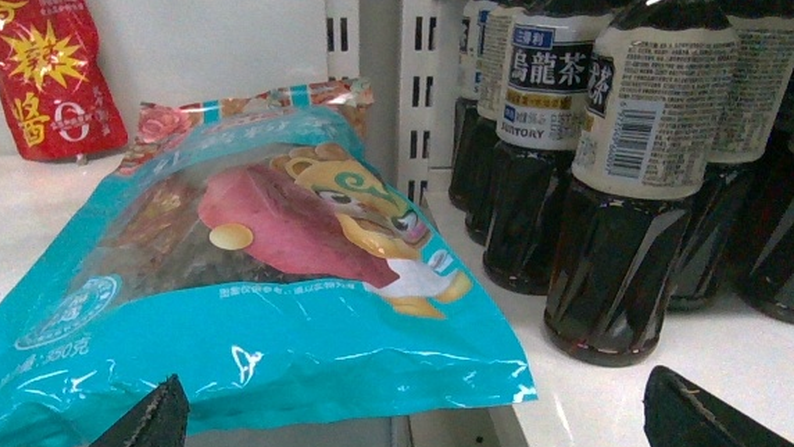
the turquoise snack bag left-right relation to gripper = Left
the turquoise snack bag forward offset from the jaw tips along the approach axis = 94 millimeters
